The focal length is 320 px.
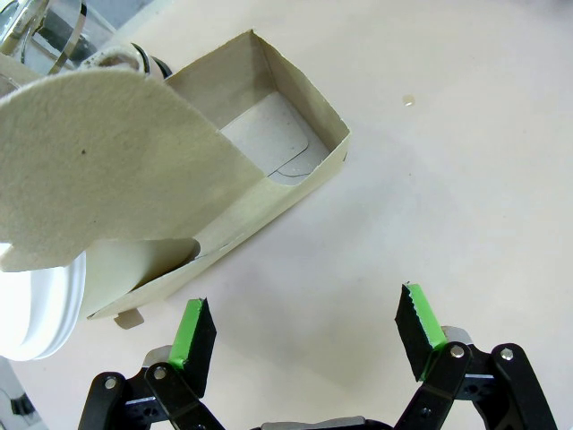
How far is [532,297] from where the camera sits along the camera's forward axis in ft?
0.69

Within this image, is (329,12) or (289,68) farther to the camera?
(329,12)

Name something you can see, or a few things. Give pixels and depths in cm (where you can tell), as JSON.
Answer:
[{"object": "white lidded cup", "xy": [31, 309]}, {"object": "carrier", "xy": [277, 180]}, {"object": "bare table", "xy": [466, 180], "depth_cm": 22.5}]

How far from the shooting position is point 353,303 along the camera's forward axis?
23.3 centimetres

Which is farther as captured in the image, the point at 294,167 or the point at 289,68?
the point at 294,167

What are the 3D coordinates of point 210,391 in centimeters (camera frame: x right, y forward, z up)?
(-6.4, 24.4, -14.6)

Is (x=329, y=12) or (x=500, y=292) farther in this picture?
(x=329, y=12)

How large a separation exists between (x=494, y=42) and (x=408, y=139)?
14.3 centimetres

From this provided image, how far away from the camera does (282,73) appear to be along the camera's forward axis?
201 millimetres

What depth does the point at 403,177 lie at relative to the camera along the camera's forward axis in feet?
0.76

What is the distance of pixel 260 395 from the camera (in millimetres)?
238

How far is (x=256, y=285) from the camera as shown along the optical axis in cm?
24.4

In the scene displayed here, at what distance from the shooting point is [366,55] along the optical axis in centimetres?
24.1

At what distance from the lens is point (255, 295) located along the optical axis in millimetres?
243

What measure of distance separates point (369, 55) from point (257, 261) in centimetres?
19.1

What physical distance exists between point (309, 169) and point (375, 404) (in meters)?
0.19

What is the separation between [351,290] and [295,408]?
0.356 feet

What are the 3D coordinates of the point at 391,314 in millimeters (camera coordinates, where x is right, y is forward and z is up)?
(79, 228, -71)
